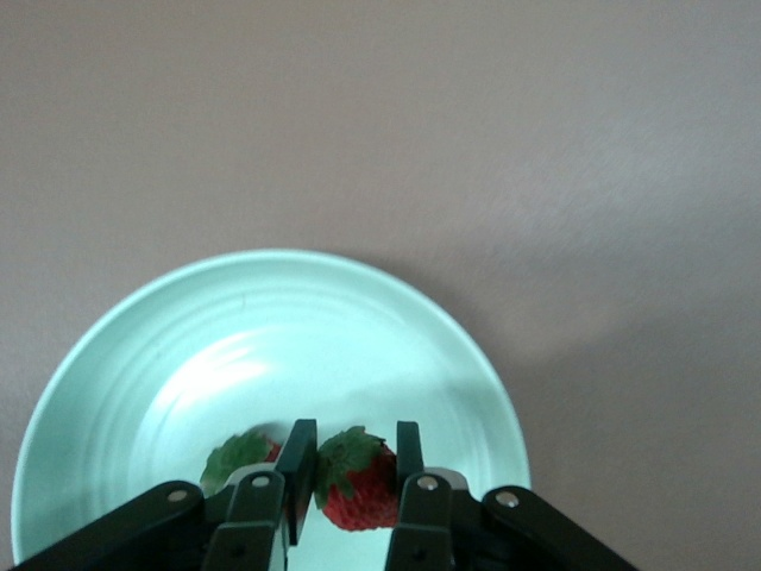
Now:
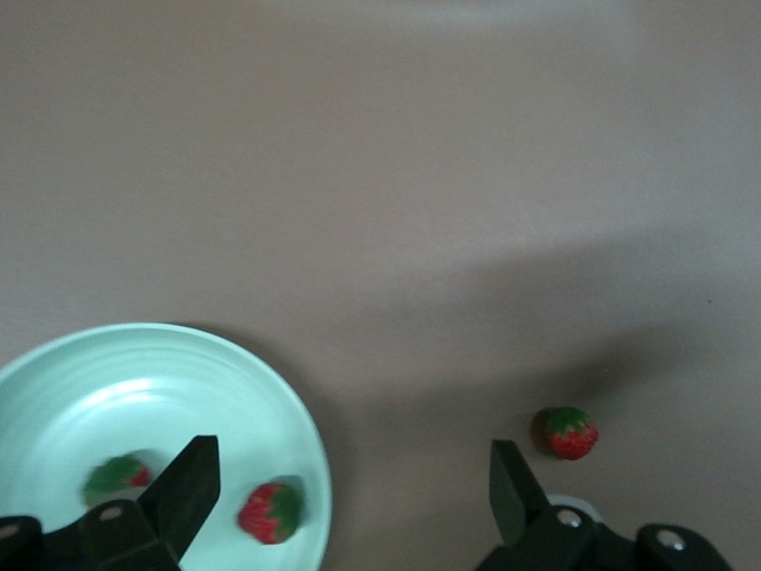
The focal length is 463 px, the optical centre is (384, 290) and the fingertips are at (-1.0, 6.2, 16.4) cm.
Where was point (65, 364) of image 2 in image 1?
[153, 326]
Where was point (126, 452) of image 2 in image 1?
[247, 430]
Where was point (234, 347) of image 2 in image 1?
[365, 271]
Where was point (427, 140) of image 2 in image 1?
out of view
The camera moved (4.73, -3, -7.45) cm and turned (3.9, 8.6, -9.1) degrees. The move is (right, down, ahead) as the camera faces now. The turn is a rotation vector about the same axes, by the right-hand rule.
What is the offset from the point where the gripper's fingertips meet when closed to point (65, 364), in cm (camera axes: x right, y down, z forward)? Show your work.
In image 1: (153, 326)
Lens distortion: small
Without the rotation = (153, 326) rotated by (-3.9, -8.6, 9.1) degrees = (51, 316)
Shift in y = 316 - 364 = -48 px
Pixels from centre = 316 - 290 = 26 px
Depth = (focal length × move down - pixels from centre × move ahead) / shift = (463 × (-3) - 26 × (-7.45)) / (-48) = (-1389 - (-193.7)) / (-48) = -1195.3 / (-48) = 24.9 cm
Right of the camera ≈ -17.3 cm
Down from the camera ≈ 4.1 cm
Offset = (right, down, depth) - fingertips = (-17.3, 4.1, 24.9) - (-1.0, 6.2, 16.4) = (-16.3, -2.1, 8.5) cm
Between the fingers? no
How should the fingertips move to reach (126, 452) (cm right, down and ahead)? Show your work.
In image 1: (247, 430)
Lens distortion: small, but the point shifts too little to triangulate reliably
Depth ≈ 25.8 cm
Right of the camera = (x - centre x) × depth / focal length = (126 - 384) × 25.8 / 463 = -14.4 cm
Down from the camera = (y - centre y) × depth / focal length = (452 - 290) × 25.8 / 463 = 9.0 cm
Offset = (right, down, depth) - fingertips = (-14.4, 9.0, 25.8) - (-1.0, 6.2, 16.4) = (-13.4, 2.8, 9.4) cm
Between the fingers? no
